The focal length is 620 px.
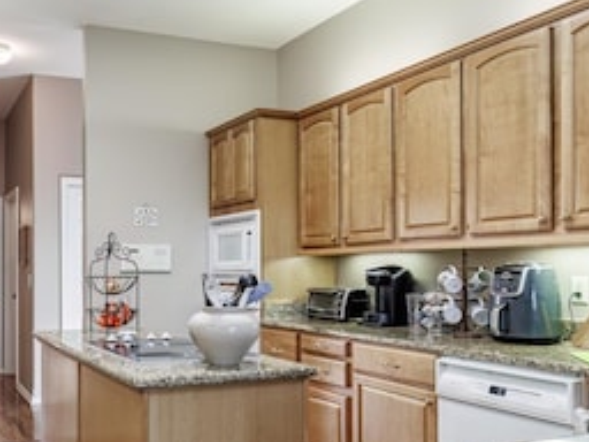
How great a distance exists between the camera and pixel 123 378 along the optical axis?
75.3 inches

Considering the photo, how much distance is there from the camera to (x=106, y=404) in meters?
2.12

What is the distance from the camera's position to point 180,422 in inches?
75.1

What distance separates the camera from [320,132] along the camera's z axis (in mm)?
4171

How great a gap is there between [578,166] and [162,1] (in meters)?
2.56

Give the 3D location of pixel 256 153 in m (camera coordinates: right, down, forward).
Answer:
(-0.29, -0.44, 4.23)

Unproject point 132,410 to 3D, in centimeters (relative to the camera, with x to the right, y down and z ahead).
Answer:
(-53, 62, 193)

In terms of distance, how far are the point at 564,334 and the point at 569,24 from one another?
1.31 m

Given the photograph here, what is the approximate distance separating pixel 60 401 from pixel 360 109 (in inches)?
93.5

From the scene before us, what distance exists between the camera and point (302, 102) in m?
4.78

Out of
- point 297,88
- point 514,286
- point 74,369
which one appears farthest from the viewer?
point 297,88

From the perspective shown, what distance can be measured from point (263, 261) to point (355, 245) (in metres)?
0.62

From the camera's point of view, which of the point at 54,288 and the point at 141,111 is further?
the point at 54,288

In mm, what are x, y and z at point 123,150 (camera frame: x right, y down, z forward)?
(-1229, -499, 4311)

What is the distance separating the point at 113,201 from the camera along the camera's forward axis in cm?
424

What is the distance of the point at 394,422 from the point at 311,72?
2.63 m

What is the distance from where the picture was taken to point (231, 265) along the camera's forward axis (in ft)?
14.2

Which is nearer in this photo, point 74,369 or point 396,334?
point 74,369

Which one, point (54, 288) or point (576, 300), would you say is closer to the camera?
point (576, 300)

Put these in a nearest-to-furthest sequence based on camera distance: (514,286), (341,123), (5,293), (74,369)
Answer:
(74,369), (514,286), (341,123), (5,293)

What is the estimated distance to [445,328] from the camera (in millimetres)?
3539

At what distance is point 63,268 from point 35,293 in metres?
0.34

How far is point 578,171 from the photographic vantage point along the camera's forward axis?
2797mm
